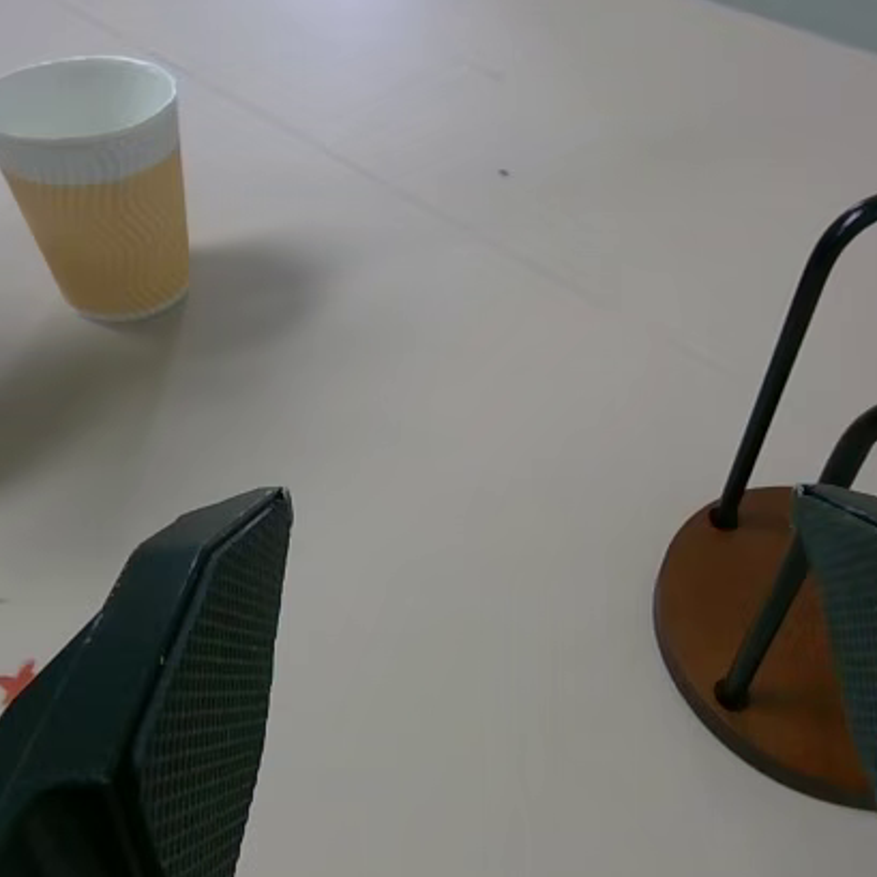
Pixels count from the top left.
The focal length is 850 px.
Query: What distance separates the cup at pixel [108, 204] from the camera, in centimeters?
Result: Roughly 31.4cm.
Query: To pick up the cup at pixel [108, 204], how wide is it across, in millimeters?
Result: Roughly 60mm.
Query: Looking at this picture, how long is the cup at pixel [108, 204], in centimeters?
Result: Roughly 10.3cm.
